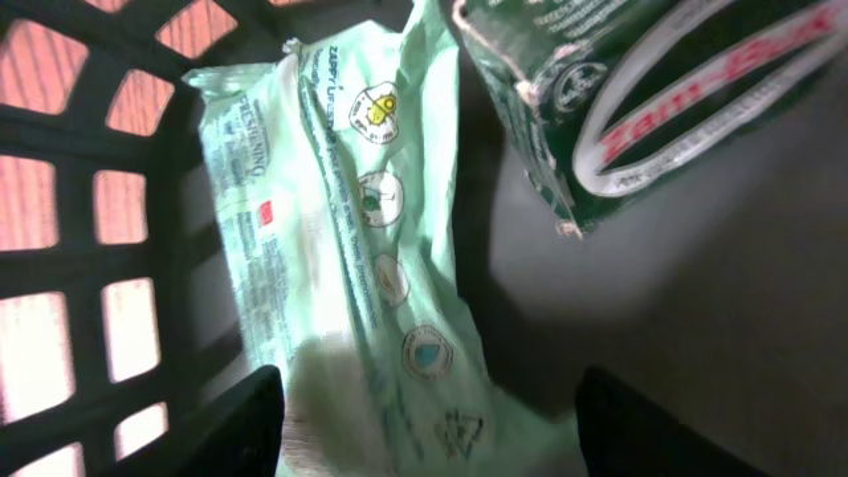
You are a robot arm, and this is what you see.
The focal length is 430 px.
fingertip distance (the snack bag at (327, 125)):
6.1cm.
